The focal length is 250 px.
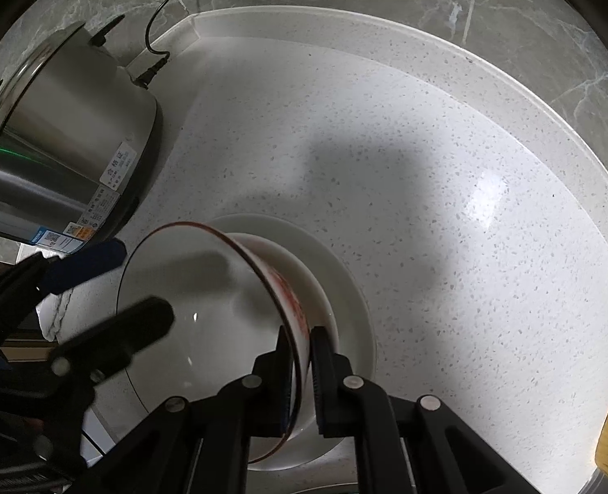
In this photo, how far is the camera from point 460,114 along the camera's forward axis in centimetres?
19.3

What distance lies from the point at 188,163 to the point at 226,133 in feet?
0.17

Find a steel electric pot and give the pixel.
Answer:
(66, 149)

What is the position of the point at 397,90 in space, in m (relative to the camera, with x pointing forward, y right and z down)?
(0.212, 0.097, -0.166)

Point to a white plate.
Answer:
(353,309)

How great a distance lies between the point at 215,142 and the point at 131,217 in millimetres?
131

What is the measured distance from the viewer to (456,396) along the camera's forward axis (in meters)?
0.14

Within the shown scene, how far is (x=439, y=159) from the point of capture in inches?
7.33

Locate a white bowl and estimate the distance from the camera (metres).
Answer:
(201, 313), 0.153 metres

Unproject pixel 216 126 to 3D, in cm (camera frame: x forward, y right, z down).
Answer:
(24.3, -9.6, -13.6)

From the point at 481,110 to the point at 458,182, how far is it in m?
0.11

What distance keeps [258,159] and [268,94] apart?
0.09 metres

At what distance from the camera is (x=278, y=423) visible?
5.9 cm

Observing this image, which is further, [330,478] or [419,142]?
[419,142]

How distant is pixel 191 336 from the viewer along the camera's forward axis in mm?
153

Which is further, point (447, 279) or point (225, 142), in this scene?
point (225, 142)

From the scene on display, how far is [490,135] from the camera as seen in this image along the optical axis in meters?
0.18

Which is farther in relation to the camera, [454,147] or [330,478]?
[454,147]

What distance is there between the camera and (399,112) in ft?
0.67

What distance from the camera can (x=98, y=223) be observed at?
0.19 metres
